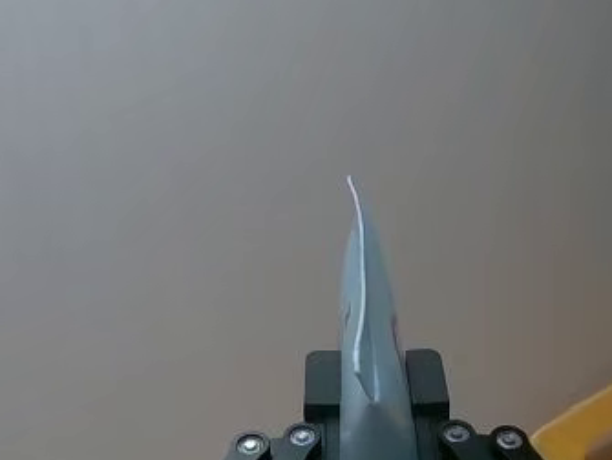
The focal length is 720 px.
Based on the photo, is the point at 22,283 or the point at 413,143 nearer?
the point at 22,283

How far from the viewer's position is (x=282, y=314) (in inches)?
15.80

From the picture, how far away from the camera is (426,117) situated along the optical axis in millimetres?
444

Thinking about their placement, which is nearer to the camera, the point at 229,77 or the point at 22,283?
the point at 22,283

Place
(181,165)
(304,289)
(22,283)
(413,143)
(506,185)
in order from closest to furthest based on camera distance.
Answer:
1. (22,283)
2. (181,165)
3. (304,289)
4. (413,143)
5. (506,185)

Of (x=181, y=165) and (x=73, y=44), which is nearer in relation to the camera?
(x=73, y=44)

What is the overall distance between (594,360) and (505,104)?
206mm

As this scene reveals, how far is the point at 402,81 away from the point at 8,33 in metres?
0.219

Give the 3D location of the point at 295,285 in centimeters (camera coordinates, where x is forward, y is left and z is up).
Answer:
(40.5, 0.6, -3.1)

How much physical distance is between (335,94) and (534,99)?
0.519 feet

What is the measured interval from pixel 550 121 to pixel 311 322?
8.95 inches

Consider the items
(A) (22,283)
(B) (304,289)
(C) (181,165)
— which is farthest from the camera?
(B) (304,289)

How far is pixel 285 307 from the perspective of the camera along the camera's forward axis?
40.3cm

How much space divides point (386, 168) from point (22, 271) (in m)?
0.209

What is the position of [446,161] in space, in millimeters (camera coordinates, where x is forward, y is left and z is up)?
(453, -90, 43)

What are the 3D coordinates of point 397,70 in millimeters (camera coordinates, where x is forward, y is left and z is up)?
(432, -55, 96)

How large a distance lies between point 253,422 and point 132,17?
0.722 ft

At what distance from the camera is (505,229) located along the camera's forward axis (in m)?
0.477

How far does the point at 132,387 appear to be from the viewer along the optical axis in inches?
14.30

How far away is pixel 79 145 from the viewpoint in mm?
349

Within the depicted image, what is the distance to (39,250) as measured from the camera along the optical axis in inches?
13.43

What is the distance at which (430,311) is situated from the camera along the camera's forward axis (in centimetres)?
45.0

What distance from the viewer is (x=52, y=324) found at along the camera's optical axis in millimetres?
345
